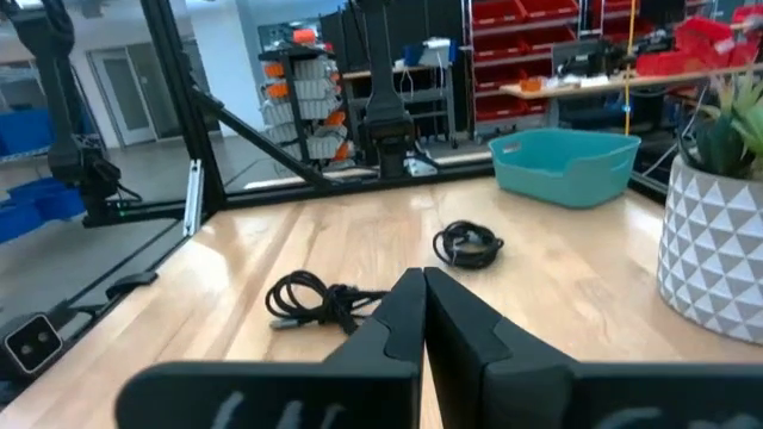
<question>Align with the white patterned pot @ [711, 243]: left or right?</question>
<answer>Confirmed: right.</answer>
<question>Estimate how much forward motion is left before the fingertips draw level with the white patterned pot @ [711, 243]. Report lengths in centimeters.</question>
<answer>16 centimeters along the approach axis.</answer>
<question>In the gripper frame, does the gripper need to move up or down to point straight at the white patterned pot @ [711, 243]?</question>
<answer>You'd move down.</answer>
